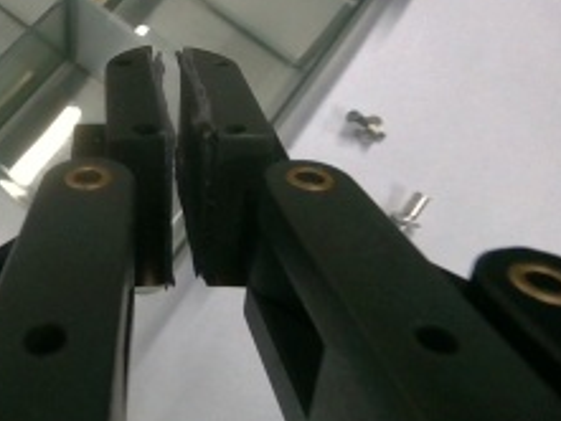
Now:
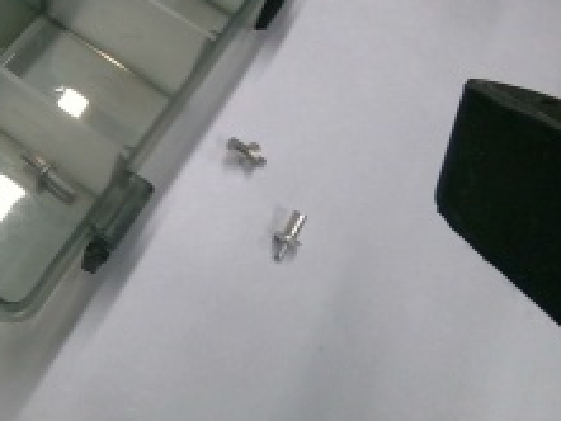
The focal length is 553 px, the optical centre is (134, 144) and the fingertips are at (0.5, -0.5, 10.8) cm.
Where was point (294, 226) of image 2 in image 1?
[414, 208]
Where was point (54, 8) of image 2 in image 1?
out of view
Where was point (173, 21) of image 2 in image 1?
out of view
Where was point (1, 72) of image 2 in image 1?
[127, 31]
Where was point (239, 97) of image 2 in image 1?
[359, 65]
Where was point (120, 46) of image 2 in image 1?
[237, 6]
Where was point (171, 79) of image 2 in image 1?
[293, 44]
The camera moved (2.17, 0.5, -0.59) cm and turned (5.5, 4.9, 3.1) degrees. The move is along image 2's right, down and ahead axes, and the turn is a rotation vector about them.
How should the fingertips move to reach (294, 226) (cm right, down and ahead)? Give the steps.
Match in image 1: (414, 208)
Lens distortion: small
Without the rotation = (414, 208) rotated by (-5.5, -4.9, -3.1) degrees = (365, 245)
Parallax in x = 365 − 294 = 71 px
Pixels from centre = 365 − 134 = 231 px
Depth = (focal length × move right − pixels from centre × move ahead) / parallax = (553 × 2.17 − 231 × (-0.59)) / 71 = (1200.01 − (-136.29)) / 71 = 1336.3 / 71 = 18.8 cm
Right of the camera = (x − centre x) × depth / focal length = (294 − 134) × 18.8 / 553 = 5.4 cm
Down from the camera = (y − centre y) × depth / focal length = (226 − 144) × 18.8 / 553 = 2.8 cm
From the fingertips = (right, down, depth) − fingertips = (5.4, 2.8, 18.8) − (0.5, -0.5, 10.8) = (4.9, 3.3, 8.0) cm
Between the fingers? no
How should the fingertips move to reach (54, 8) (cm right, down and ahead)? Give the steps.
Match in image 1: out of view, so can't triangulate
Estimated depth ≈ 20.4 cm
Right of the camera = (x − centre x) × depth / focal length = (54 − 134) × 20.4 / 553 = -3.0 cm
Down from the camera = (y − centre y) × depth / focal length = (8 − 144) × 20.4 / 553 = -5.0 cm
From the fingertips = (right, down, depth) − fingertips = (-3.0, -5.0, 20.4) − (0.5, -0.5, 10.8) = (-3.5, -4.5, 9.6) cm
Between the fingers? no
